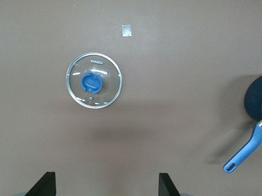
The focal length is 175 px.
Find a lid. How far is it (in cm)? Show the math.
Position in the image: (94, 80)
Endpoints: (94, 52), (94, 108)
Apparent span = 108 - 52 = 56 px
Actual span ≈ 17.0 cm
Distance from the camera = focal length * actual span / apparent span = 175 * 17.0 / 56 = 53.1 cm
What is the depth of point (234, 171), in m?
0.599
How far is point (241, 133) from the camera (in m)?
0.566
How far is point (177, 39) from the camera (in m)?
0.502
